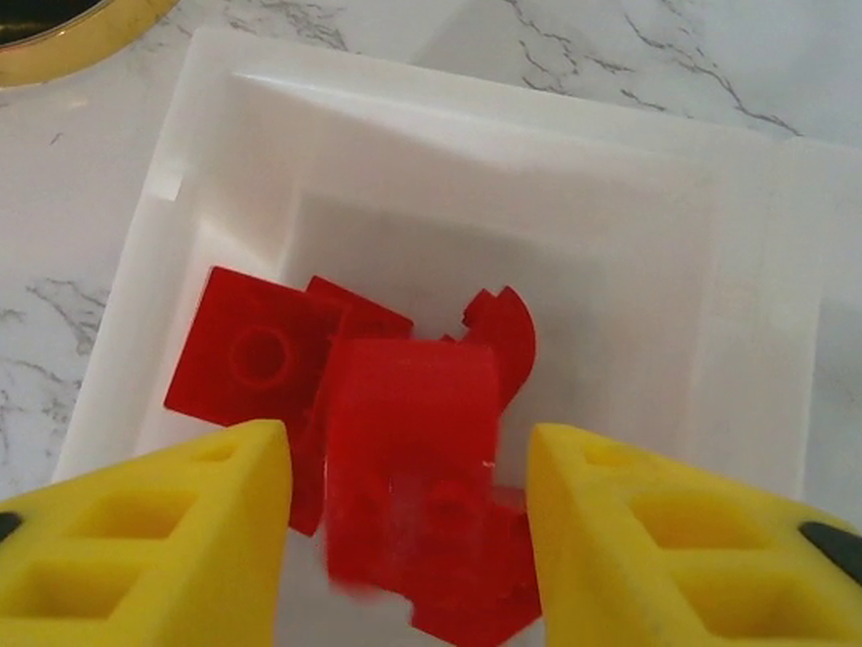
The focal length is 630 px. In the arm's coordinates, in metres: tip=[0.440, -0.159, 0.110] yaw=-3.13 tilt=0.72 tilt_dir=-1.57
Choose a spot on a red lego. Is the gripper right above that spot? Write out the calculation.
Red lego: at (414, 402)
Spot straight below the gripper: (408, 442)
Offset right in the image ~ 0.001 m
Offset up in the image ~ 0.007 m
Image right, in the arm's axes = (cos(yaw), sin(yaw)) = (cos(-3.13), sin(-3.13)) = (-1.000, -0.012)
Image up, in the arm's axes = (-sin(yaw), cos(yaw)) = (0.012, -1.000)
Move = offset right * image right + offset up * image up = 0.001 * (-1.000, -0.012) + 0.007 * (0.012, -1.000) = (-0.001, -0.007) m
Target = tip + move = (0.440, -0.159) + (-0.001, -0.007) = (0.439, -0.166) m
Length of the move = sqrt((-0.001)**2 + (-0.007)**2) = 0.007 m
Lined up (within 0.02 m)? 0.007 < 0.02, so yes
